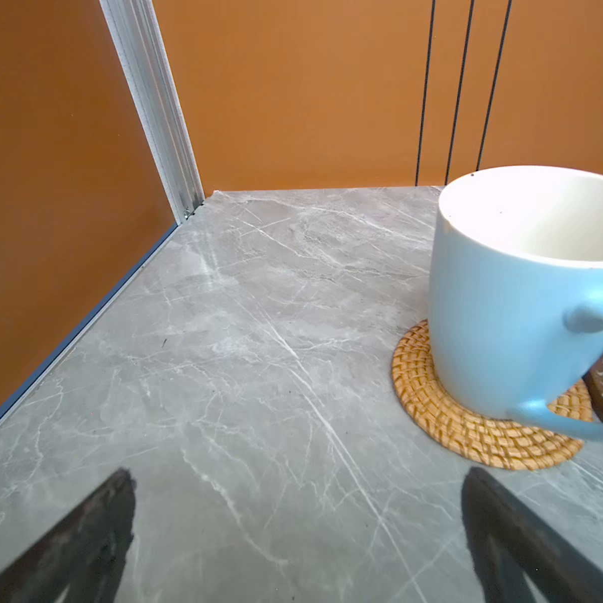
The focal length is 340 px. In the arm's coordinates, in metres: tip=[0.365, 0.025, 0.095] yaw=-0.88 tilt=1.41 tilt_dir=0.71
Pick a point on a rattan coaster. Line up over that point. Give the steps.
Rattan coaster: at (486, 433)
Spot straight below the gripper: (313, 592)
Error right in the image ≈ 0.094 m
Error up in the image ≈ 0.057 m
Image right, in the arm's axes = (cos(yaw), sin(yaw)) = (cos(-0.88), sin(-0.88)) = (0.637, -0.771)
Image up, in the arm's axes = (-sin(yaw), cos(yaw)) = (0.771, 0.637)
Move = error right × image right + error up × image up = 0.094 × (0.637, -0.771) + 0.057 × (0.771, 0.637) = (0.104, -0.036) m
New position = tip + move = (0.365, 0.025) + (0.104, -0.036) = (0.469, -0.011) m
Distance to move = √(0.104² + (-0.036)²) = 0.110 m
Lined up before moving (within 0.02 m)? 0.110 ≥ 0.02, so no
